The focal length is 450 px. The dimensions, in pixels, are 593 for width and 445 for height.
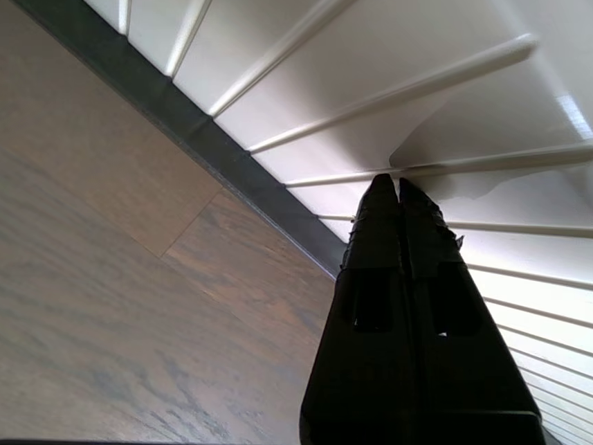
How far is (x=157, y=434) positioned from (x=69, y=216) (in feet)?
0.73

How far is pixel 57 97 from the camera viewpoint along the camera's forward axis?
0.41m

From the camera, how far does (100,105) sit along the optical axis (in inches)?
16.74

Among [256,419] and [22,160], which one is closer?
[22,160]

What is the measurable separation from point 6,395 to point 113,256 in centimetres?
14.1

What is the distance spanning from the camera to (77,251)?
0.42 metres

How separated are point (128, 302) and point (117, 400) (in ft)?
0.30

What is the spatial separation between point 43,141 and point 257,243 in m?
0.21

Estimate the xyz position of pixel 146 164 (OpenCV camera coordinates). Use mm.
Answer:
(-140, -55, 441)

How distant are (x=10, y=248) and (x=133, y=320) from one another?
0.12m

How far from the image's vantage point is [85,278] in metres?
0.43

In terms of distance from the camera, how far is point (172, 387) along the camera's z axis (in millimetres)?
458

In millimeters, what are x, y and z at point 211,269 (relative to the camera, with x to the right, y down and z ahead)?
(-84, 48, 466)

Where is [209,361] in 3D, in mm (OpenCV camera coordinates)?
(-87, 142, 469)

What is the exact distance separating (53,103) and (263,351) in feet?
1.01

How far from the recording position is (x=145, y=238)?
17.48 inches

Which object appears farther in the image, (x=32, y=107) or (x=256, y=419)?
(x=256, y=419)

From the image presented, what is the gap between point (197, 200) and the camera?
0.46 meters

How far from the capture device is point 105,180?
430 millimetres

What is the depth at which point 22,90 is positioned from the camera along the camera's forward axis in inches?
15.92
